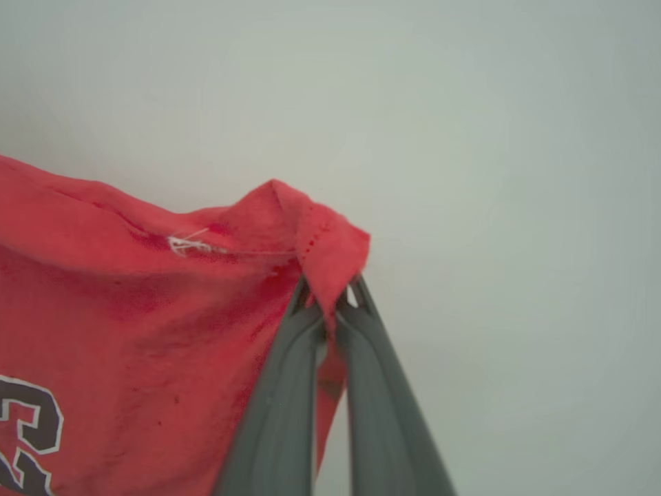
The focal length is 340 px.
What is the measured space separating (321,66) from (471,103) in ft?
0.421

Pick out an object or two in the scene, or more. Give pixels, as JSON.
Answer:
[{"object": "garment", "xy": [95, 288]}]

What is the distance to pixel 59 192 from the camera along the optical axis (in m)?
0.184

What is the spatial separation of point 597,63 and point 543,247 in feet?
0.492

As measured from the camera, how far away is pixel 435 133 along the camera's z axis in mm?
281

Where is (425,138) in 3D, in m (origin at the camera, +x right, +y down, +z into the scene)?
(0.079, -0.092, 0.281)

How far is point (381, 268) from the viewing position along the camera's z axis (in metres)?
0.268

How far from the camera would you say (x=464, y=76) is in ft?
0.897

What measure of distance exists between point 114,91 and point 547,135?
1.147 ft

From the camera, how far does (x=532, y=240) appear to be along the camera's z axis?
10.85 inches

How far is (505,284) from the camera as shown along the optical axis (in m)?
0.267

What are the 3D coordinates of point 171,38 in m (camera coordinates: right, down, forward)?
(-0.129, -0.170, 0.266)

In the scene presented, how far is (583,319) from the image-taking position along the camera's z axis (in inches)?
10.01

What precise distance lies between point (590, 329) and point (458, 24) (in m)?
0.261

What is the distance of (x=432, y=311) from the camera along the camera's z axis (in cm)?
27.6
